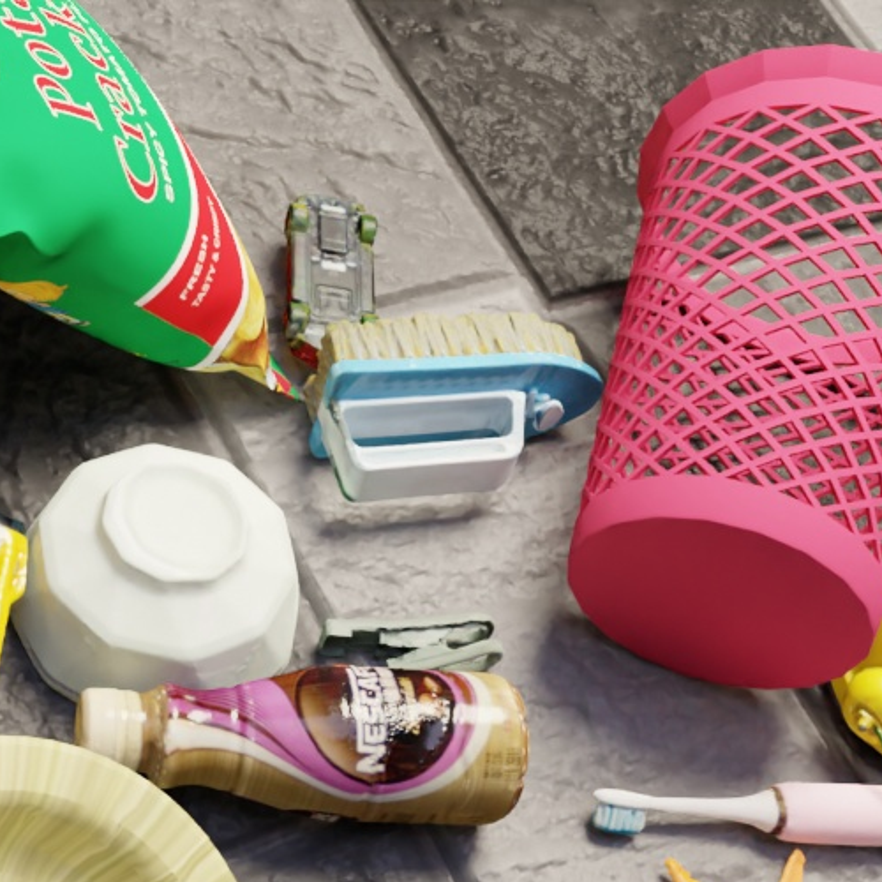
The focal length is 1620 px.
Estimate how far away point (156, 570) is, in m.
0.60
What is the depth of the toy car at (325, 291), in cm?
74.1
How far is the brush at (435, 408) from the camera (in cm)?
71.4
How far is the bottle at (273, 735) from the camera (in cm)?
60.8
